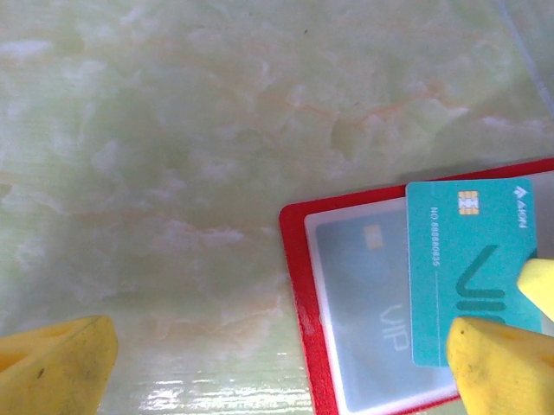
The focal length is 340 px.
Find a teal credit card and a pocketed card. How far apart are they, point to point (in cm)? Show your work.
Teal credit card: at (472, 235), depth ≈ 15.6 cm
Pocketed card: at (358, 244), depth ≈ 16.3 cm
Offset across the image ≈ 5.1 cm
Depth offset = 16.3 - 15.6 = 0.7 cm
Distance = √(offset across the image² + depth offset²) = √(5.1² + 0.7²) = 5.1 cm
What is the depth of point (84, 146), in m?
0.15
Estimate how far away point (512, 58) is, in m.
0.18
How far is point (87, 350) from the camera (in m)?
0.08
